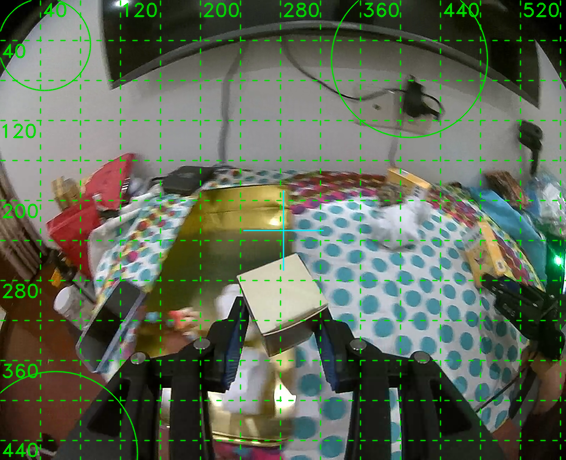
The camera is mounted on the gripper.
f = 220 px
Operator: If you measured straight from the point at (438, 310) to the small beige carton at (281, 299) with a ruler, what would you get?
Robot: roughly 24.8 cm
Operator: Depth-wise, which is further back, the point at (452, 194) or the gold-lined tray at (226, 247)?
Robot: the point at (452, 194)
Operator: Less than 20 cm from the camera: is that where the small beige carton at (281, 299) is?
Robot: yes
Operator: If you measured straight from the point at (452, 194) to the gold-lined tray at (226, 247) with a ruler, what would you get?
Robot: roughly 51.1 cm
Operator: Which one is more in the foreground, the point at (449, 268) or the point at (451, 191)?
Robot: the point at (449, 268)
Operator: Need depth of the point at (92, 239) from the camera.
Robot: roughly 33.8 cm
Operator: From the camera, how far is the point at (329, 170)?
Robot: roughly 47.3 cm
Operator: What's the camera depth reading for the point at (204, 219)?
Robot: roughly 36.2 cm
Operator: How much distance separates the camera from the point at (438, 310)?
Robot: roughly 21.3 cm
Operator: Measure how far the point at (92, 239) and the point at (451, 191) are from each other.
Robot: roughly 82.6 cm
